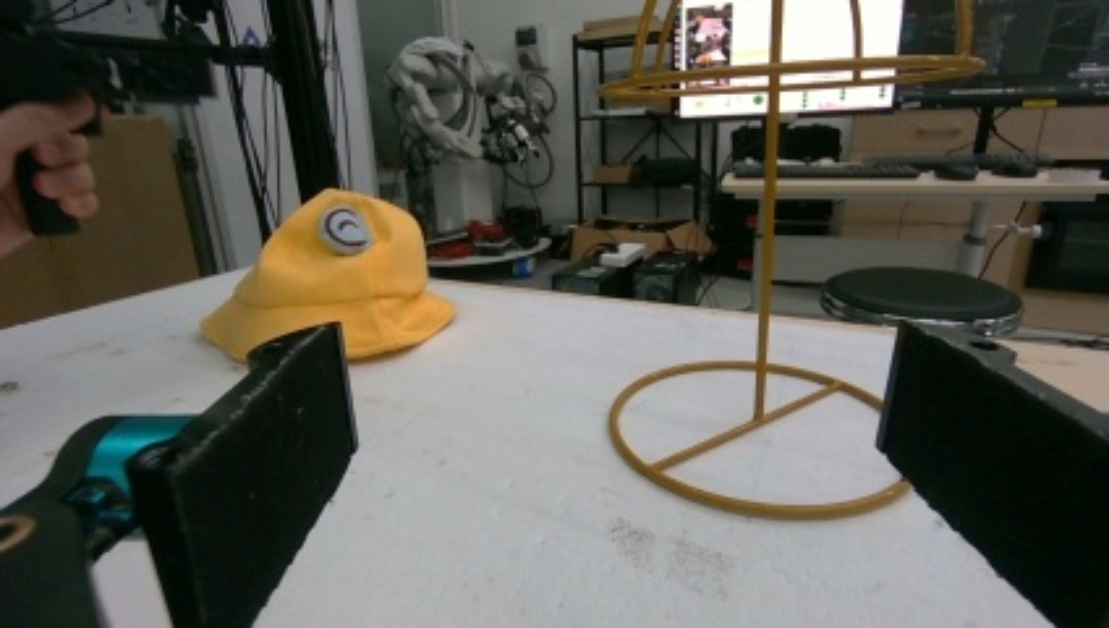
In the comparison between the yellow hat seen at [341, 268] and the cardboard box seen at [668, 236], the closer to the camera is the yellow hat.
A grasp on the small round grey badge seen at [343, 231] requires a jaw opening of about 4.3 centimeters.
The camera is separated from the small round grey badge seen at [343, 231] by 45.1 centimeters.
